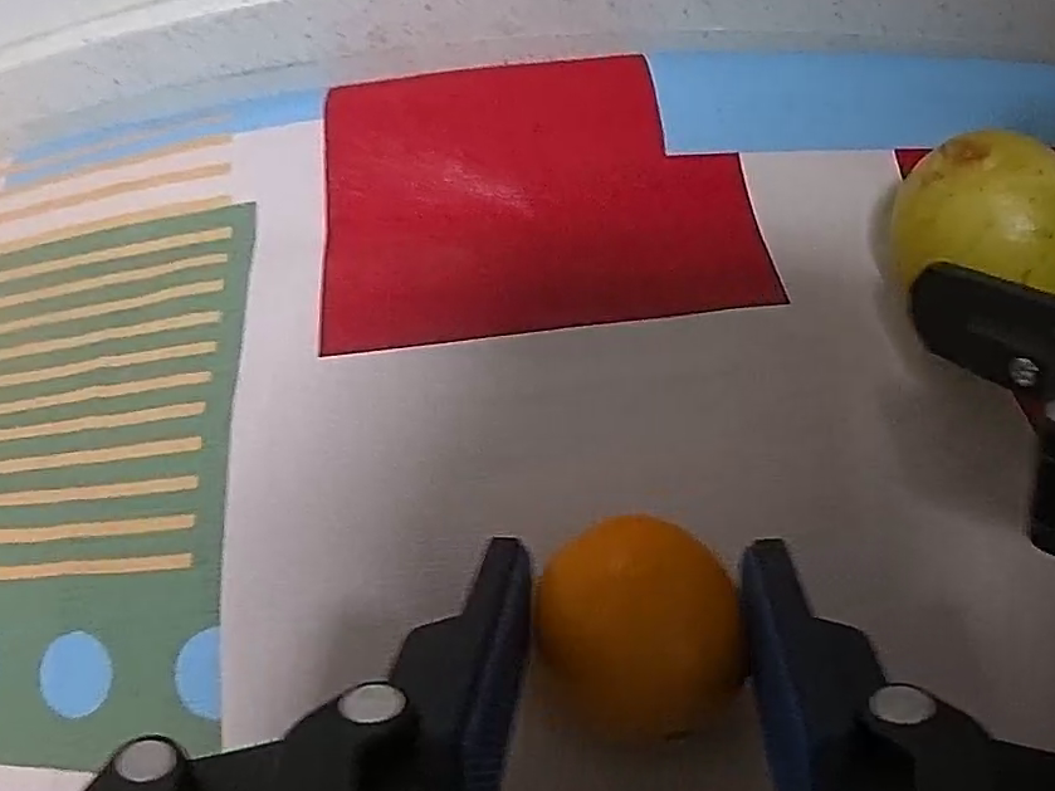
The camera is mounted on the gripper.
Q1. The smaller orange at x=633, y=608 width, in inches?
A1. 1.2 in

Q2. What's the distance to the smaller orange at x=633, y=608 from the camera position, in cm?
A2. 10.2 cm

